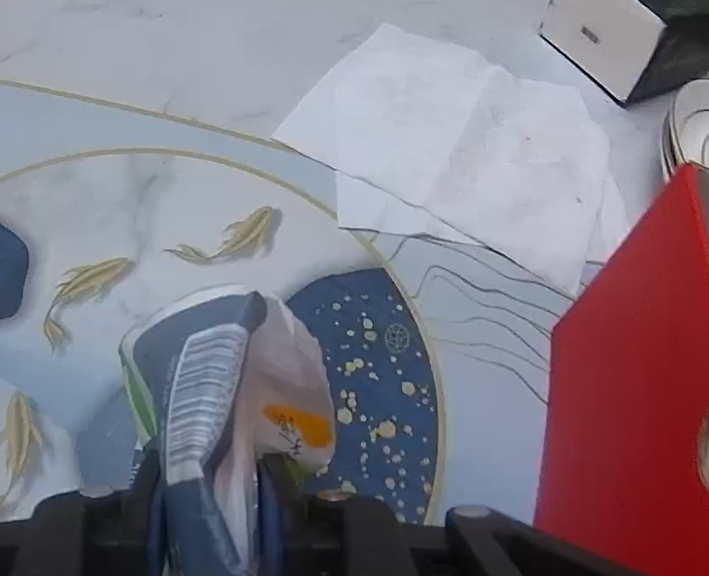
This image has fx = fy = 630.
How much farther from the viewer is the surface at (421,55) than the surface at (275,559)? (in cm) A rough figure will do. 28
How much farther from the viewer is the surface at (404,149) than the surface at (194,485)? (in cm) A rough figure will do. 22
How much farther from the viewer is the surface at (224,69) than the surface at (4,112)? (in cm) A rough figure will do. 5
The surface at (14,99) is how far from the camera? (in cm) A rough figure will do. 30
